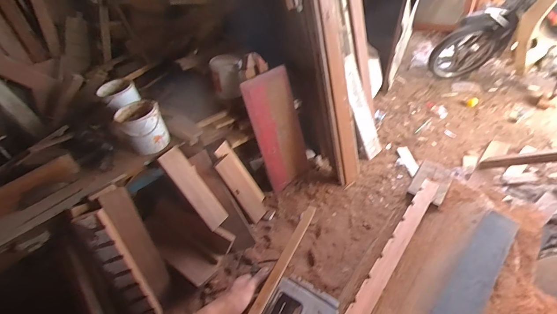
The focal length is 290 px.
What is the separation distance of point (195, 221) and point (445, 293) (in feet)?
3.673

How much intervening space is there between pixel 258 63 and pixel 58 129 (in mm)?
1049

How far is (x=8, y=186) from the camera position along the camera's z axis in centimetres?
117.4

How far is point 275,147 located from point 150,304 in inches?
40.04

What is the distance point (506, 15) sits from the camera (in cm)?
220.7

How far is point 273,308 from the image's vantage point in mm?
563

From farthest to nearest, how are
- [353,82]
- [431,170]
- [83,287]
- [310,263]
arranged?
[353,82] > [310,263] > [83,287] > [431,170]

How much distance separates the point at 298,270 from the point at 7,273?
1.245 meters

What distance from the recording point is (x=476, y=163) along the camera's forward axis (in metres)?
1.993

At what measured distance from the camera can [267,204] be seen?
1823 mm

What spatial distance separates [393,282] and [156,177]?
1.194 meters

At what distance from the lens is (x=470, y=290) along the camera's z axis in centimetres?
81.6

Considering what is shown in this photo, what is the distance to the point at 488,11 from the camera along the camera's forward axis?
88.13 inches

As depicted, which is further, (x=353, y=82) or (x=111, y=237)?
(x=353, y=82)

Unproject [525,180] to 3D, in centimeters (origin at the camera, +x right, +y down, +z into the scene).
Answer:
(155.7, 14.9, 185.1)

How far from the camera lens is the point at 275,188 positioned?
185.6 cm

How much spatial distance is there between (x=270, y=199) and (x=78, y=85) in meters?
1.239

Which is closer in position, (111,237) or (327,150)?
(111,237)

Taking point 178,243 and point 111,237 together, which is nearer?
point 111,237

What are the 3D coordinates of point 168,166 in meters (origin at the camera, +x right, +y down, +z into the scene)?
(-0.531, 0.046, 1.419)

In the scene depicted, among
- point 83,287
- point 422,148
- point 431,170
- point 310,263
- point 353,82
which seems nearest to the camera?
point 431,170

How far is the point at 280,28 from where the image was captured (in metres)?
1.811

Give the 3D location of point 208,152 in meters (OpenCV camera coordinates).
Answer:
(-0.389, -0.023, 1.625)
